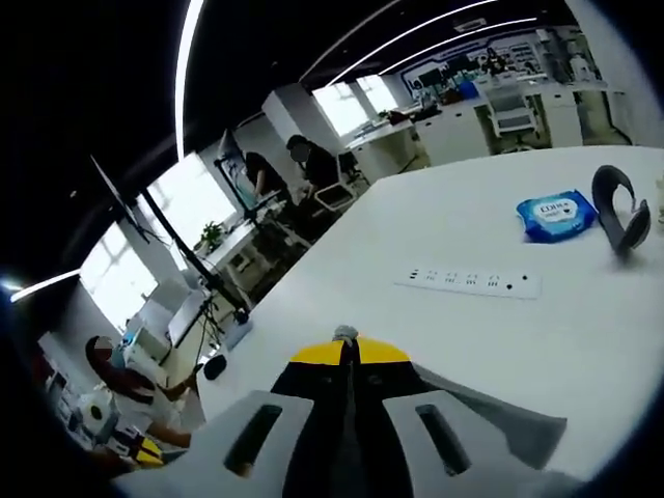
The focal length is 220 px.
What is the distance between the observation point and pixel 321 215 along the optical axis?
7.071ft

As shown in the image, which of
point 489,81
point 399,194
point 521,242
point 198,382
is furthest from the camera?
point 489,81

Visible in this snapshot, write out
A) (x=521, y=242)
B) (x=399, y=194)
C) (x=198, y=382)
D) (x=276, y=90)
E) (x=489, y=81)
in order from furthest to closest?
(x=276, y=90) → (x=489, y=81) → (x=399, y=194) → (x=198, y=382) → (x=521, y=242)

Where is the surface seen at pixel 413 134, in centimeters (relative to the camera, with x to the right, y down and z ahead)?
(134.7, -208.1, 373.9)

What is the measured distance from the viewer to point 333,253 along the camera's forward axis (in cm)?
70.2

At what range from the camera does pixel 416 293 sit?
1.282ft

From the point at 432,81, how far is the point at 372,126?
202.4 cm

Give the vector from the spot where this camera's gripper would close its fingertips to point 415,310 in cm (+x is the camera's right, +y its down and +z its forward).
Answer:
(11.5, 6.6, 23.2)

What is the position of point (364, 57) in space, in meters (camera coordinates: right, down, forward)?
(0.505, -4.469, 3.909)

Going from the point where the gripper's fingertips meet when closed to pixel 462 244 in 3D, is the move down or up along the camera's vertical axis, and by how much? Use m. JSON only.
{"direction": "up", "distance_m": 0.050}

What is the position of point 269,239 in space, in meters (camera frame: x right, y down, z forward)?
(-0.787, -0.028, 2.227)

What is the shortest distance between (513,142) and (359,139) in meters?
2.524

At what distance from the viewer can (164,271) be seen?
3.128 meters

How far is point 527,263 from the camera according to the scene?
28.1 centimetres

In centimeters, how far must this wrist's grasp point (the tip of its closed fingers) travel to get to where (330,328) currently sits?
33.6

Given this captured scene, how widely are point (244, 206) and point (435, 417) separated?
1.937 meters

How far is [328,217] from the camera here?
2145 millimetres

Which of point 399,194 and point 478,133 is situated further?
point 478,133

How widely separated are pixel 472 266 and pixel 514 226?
0.455 feet

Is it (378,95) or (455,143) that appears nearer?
(455,143)

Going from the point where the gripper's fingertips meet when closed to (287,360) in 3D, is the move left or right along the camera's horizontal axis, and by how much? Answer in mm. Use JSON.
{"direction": "left", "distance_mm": 133}

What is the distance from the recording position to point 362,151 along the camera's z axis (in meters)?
3.046

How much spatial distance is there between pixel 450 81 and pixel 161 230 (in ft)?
23.135

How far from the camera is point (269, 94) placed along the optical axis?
349.0 cm

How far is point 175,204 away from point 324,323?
173.87 inches

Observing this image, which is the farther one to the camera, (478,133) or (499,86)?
(478,133)

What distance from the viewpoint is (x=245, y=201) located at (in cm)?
174.0
